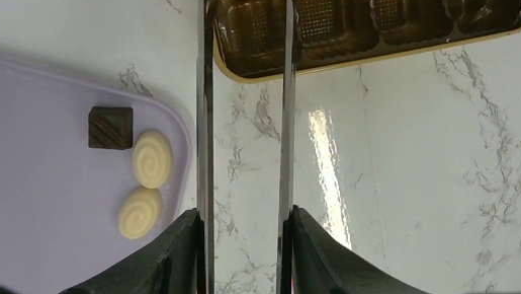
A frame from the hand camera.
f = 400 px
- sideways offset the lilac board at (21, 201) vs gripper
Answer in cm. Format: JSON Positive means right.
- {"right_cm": -15.5}
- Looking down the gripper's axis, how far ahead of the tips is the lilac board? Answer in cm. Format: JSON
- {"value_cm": 7.5}
